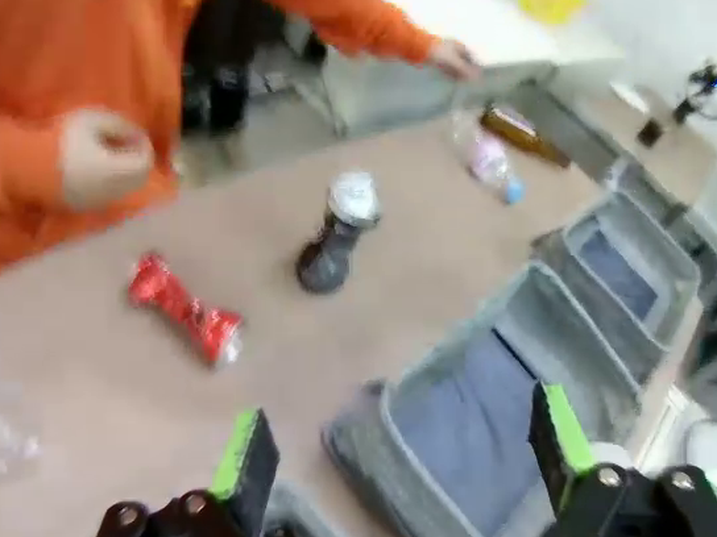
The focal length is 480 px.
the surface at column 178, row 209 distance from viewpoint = 52.3 cm
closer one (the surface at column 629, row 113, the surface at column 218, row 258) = the surface at column 218, row 258
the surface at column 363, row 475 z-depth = 36.6 cm
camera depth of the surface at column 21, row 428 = 33.0 cm
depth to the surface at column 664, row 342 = 55.7 cm
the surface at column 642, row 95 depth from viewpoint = 193.8 cm
